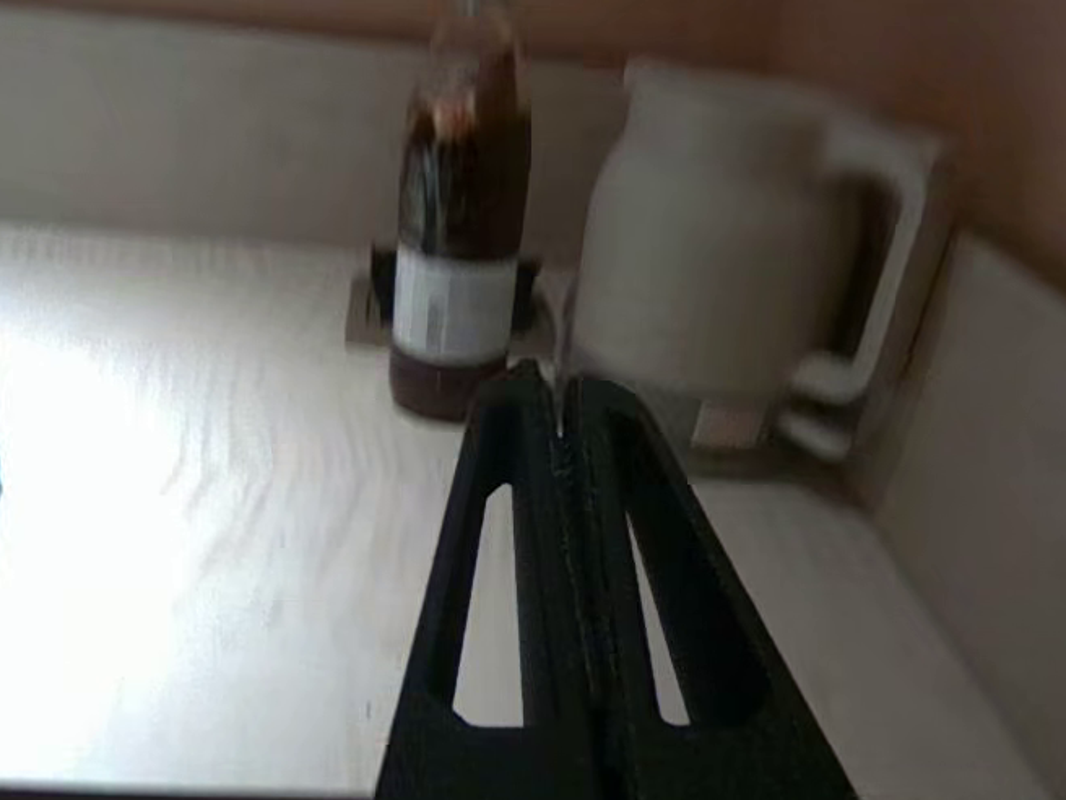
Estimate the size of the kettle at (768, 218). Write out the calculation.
True span ≈ 17.8 cm
Edge pixels: (703, 455), (804, 88)
Span in the image = √((804 − 703)² + (455 − 88)²) = 381 px
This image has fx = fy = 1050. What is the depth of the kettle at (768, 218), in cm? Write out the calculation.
Depth = focal length × true span ÷ span in the image = 1050 × 17.8 ÷ 381 = 49.1 cm
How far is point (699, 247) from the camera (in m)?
0.485
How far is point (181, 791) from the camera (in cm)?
33.5
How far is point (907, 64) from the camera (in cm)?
54.9
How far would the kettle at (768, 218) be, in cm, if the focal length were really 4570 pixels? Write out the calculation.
Depth = focal length × true span ÷ span in the image = 4570 × 17.8 ÷ 381 = 213.5 cm
